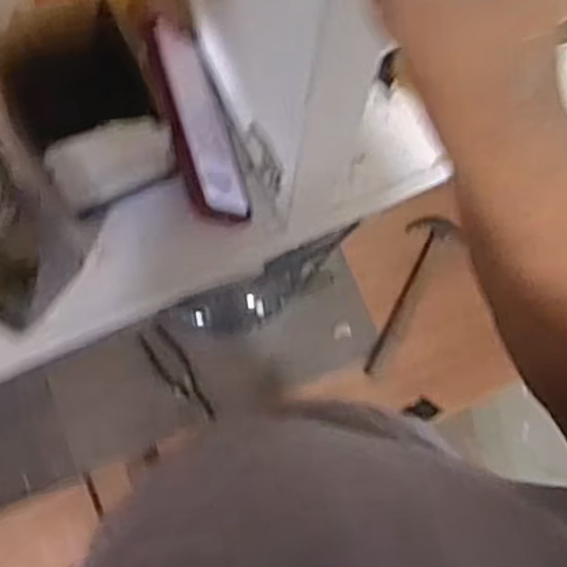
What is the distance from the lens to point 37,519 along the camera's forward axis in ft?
4.58

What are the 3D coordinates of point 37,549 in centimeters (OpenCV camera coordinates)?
(-42.0, 45.5, 138.9)

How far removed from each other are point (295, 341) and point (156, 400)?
0.868 feet

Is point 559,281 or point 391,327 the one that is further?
point 391,327

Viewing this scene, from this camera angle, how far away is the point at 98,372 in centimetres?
141.5

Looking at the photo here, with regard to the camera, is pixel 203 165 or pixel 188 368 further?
pixel 188 368

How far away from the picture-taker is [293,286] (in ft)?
4.76

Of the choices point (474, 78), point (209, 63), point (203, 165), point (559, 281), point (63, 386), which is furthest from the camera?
point (63, 386)

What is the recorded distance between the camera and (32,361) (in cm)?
66.6

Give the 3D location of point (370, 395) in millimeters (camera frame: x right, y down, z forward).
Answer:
(152, 198, 1452)

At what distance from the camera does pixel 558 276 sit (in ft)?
1.11

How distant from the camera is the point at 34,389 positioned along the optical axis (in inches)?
55.04

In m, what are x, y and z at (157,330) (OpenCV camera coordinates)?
(-0.220, 0.082, 1.428)

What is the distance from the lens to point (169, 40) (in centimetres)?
63.7

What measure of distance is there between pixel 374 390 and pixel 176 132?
91.4 cm

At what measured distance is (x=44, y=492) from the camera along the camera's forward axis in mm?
1406

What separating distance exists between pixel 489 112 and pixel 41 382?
1250 mm

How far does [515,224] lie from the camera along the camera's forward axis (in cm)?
31.8

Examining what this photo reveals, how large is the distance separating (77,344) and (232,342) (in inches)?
30.47

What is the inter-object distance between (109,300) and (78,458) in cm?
80.7

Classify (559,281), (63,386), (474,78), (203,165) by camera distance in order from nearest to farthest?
(474,78) → (559,281) → (203,165) → (63,386)

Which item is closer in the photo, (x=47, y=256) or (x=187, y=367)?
(x=47, y=256)

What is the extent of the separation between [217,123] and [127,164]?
10.4 cm
